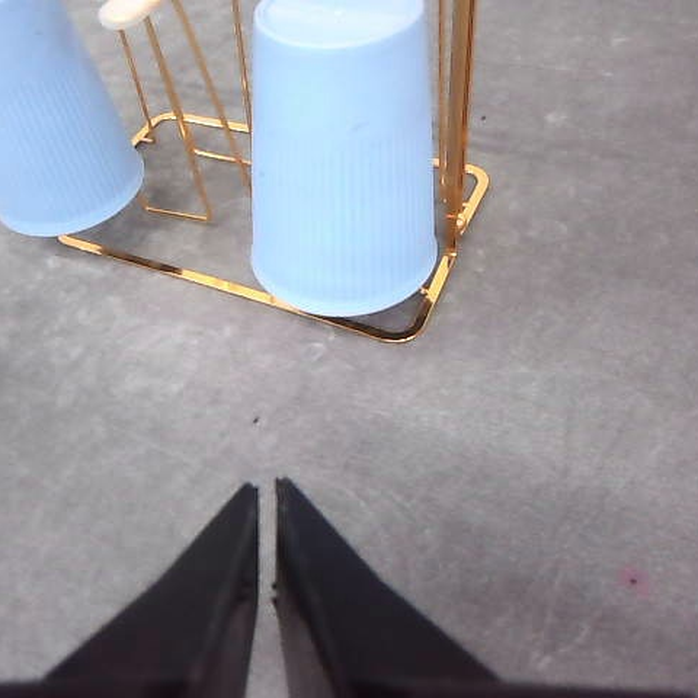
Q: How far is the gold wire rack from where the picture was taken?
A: 307 mm.
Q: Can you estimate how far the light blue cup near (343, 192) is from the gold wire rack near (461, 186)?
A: 94 mm.
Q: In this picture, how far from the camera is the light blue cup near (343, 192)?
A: 239 mm.
